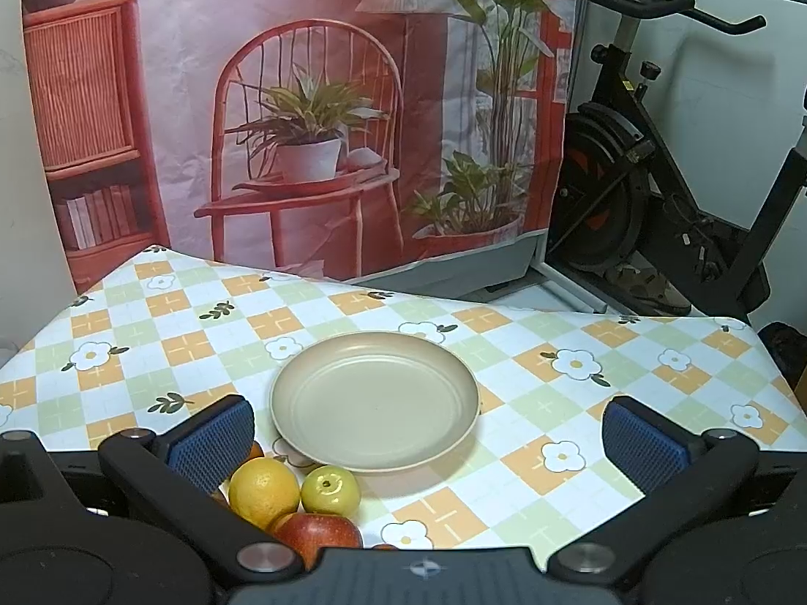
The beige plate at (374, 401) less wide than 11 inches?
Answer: Yes.
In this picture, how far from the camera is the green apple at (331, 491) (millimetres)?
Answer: 383 millimetres from the camera.
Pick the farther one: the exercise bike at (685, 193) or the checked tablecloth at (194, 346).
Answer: The exercise bike is further away.
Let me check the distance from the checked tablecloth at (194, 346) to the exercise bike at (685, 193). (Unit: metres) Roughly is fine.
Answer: ~1.15 metres
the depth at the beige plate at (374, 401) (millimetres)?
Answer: Close to 522 millimetres.
